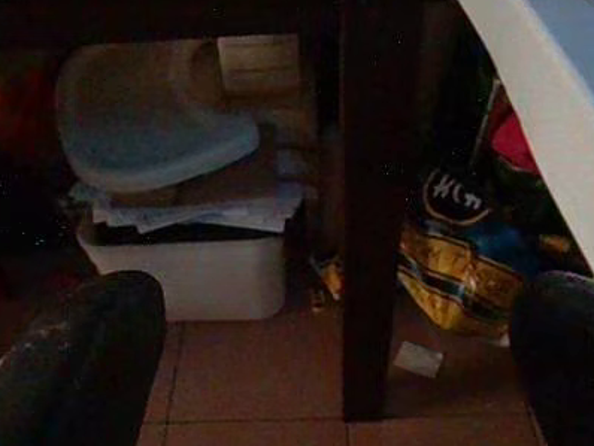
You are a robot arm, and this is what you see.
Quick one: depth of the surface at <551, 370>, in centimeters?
8.4 cm

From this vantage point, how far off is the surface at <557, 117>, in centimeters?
22.6 cm

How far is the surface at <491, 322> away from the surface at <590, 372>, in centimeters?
94.0 cm

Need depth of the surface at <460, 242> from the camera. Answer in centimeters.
99.4 cm

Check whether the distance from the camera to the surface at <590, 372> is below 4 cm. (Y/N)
N

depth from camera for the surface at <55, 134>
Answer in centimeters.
98.0 cm

